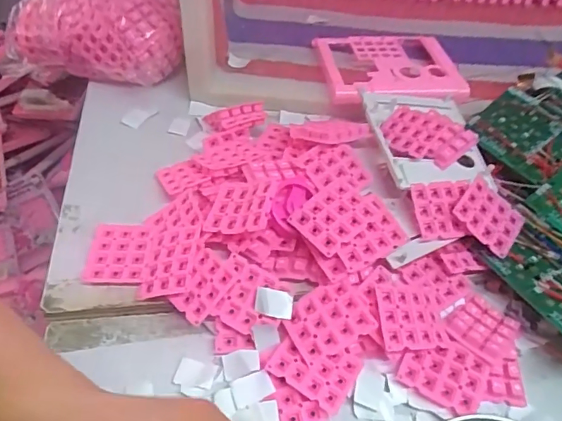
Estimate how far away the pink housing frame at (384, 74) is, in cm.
56.1
